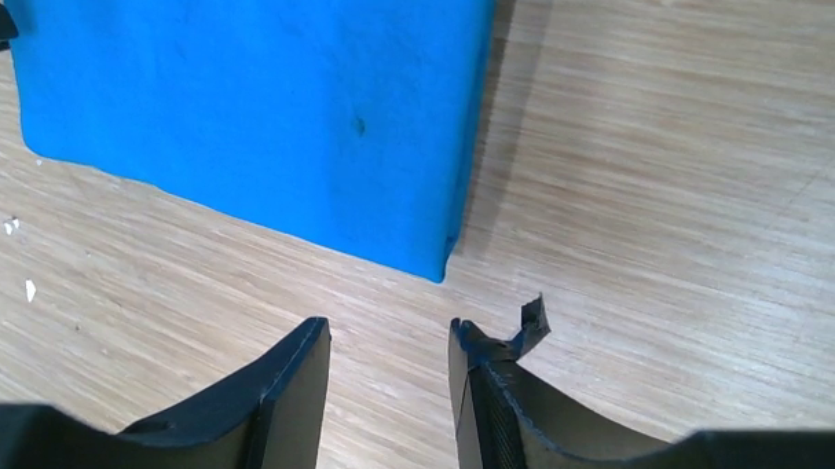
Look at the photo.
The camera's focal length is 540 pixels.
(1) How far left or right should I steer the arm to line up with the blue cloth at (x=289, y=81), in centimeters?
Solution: 3.6 to the left
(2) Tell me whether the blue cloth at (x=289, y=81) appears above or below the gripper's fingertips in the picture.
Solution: above
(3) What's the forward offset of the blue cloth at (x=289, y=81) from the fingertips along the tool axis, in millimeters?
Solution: 93
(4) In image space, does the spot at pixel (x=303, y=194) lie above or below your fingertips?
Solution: above
